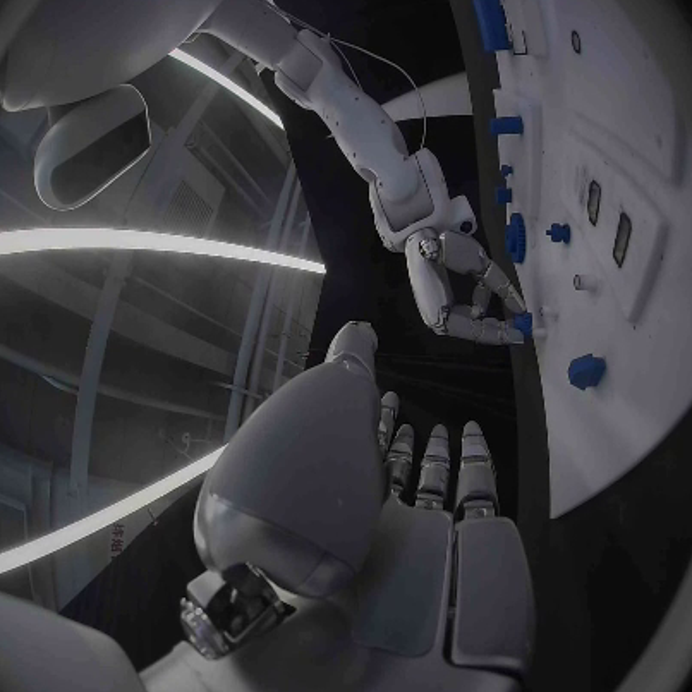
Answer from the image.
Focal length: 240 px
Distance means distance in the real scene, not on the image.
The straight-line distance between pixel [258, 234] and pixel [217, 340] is 3.7ft.
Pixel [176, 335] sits 5.9ft from the camera.
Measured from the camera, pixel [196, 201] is 6.2ft away.
